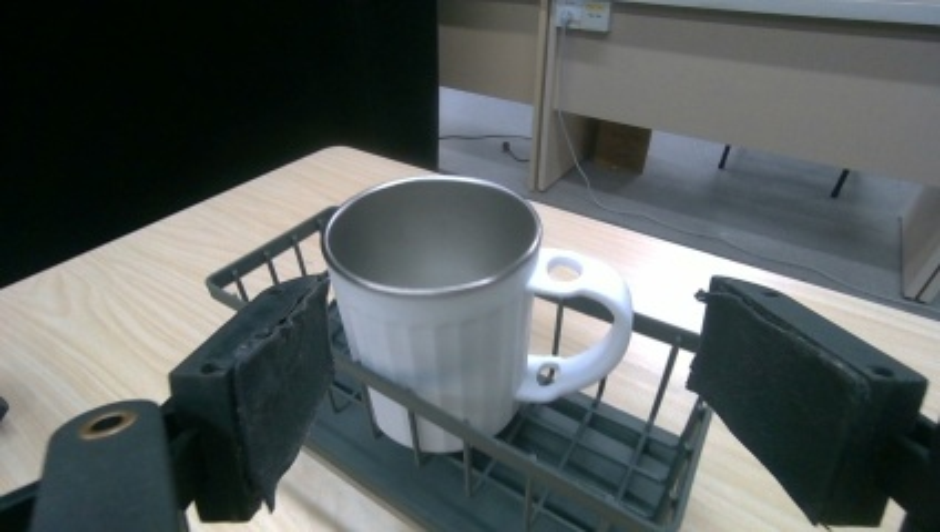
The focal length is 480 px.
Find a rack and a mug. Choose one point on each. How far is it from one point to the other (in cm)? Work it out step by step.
Rack: pixel (601, 471), depth ≈ 23.0 cm
Mug: pixel (440, 260), depth ≈ 22.8 cm
Difference in the image plane ≈ 12.7 cm
Depth difference = 23.0 − 22.8 = 0.2 cm
Straight-line distance = √(difference in the image plane² + depth difference²) = √(12.7² + 0.2²) = 12.7 cm
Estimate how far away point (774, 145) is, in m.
1.360
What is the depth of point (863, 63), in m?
1.169
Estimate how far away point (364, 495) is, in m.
0.255
